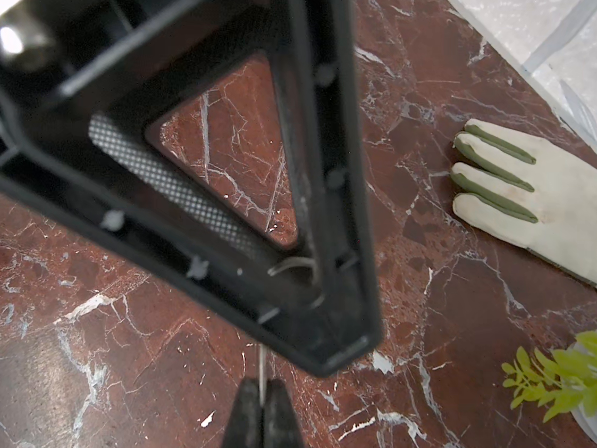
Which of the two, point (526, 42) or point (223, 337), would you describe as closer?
point (223, 337)

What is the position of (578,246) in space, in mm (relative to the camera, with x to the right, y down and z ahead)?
(285, 18, 412)

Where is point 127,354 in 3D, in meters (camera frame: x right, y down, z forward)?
(-0.151, 0.106, 0.311)

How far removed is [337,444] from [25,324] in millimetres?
287

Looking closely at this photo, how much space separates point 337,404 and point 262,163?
0.232 m

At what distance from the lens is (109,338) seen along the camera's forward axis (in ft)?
1.024

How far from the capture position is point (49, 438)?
0.280 meters

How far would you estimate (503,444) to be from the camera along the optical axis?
34.1cm

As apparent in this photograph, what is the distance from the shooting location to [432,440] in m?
0.332

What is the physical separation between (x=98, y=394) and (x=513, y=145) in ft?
1.604

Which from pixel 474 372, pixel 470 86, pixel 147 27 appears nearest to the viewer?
pixel 147 27

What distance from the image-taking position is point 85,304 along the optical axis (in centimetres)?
31.8

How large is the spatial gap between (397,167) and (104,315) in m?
0.340

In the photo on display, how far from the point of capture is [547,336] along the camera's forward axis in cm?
38.3

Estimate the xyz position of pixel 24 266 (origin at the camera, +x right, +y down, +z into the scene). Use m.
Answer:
(-0.262, 0.038, 0.319)

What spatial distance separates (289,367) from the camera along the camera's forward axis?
0.331 metres

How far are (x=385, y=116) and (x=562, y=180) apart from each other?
20.2cm

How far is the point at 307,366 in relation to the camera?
74 millimetres

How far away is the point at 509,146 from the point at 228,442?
18.25 inches

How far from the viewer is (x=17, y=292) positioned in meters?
0.310

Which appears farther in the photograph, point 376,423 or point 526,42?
point 526,42

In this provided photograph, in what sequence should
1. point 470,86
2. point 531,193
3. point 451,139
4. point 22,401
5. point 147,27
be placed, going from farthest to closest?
1. point 470,86
2. point 451,139
3. point 531,193
4. point 22,401
5. point 147,27

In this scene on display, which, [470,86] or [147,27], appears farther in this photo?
[470,86]
